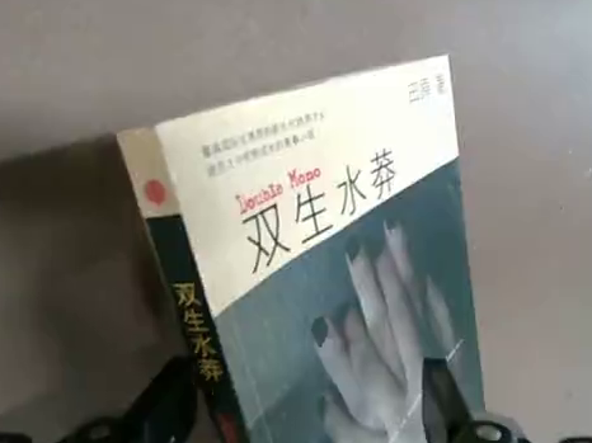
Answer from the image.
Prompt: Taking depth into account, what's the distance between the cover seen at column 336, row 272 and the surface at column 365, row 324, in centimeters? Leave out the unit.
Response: 2.9

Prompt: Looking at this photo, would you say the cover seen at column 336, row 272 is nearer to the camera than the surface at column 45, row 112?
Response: Nope.

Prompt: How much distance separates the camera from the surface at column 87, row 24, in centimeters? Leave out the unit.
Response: 14.5

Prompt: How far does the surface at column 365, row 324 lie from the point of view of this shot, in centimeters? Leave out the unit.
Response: 18.4

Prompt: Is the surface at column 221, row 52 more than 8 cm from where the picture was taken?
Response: Yep.

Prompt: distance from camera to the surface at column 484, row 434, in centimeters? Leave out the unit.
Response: 9.8

